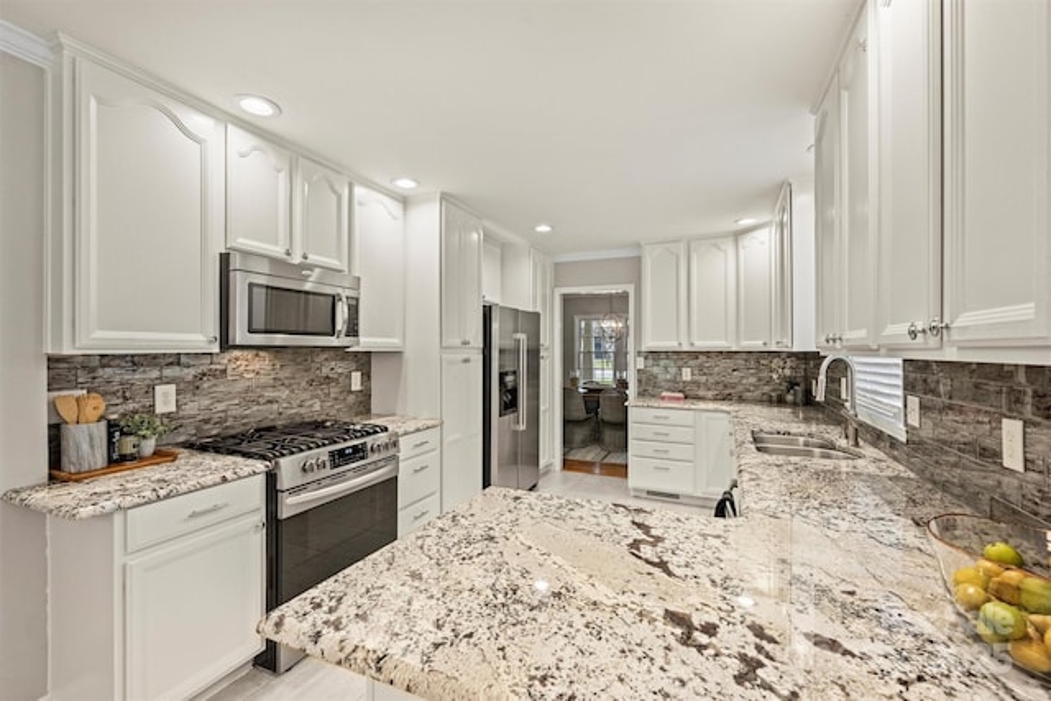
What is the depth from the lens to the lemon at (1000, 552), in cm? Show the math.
Opposite edges: (982, 552), (1023, 559)
Actual size across the line of sight ≈ 6.7 cm
Size in the image = √((1023 − 982)² + (559 − 552)²) = 42 px
Focal length ≈ 470 px
Depth = focal length × actual size / size in the image = 470 × 6.7 / 42 = 75.0 cm
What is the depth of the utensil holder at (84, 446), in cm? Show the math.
Opposite edges: (84, 423), (84, 472)
Actual size across the line of sight ≈ 17.8 cm
Size in the image = 472 − 423 = 49 px
Depth = focal length × actual size / size in the image = 470 × 17.8 / 49 = 170.7 cm
